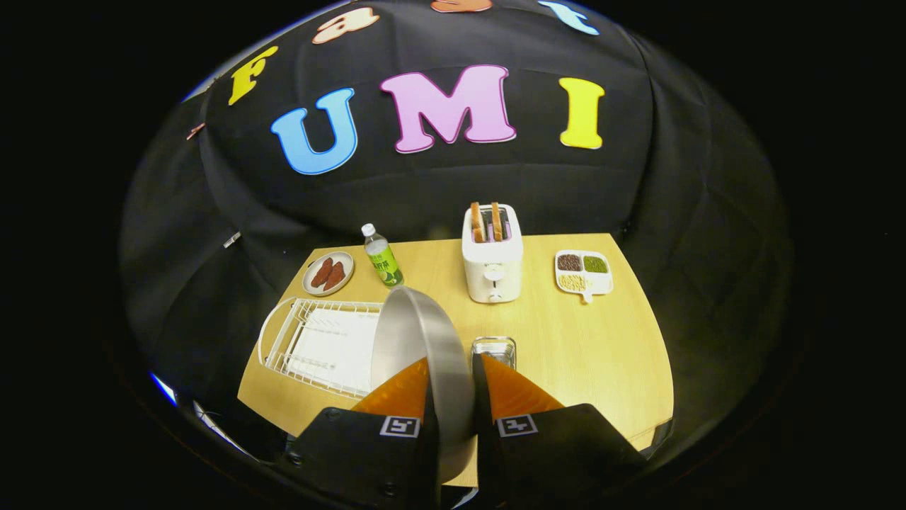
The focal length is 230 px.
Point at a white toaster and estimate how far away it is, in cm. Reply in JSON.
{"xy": [492, 262], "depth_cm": 41.4}
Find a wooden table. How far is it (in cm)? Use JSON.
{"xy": [594, 346], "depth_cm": 38.3}
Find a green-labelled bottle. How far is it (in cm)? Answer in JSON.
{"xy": [382, 256], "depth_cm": 50.9}
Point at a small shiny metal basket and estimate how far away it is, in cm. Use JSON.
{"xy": [494, 348], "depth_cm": 37.9}
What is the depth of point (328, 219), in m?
0.74
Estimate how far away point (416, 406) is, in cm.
8.0
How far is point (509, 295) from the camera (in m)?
0.48
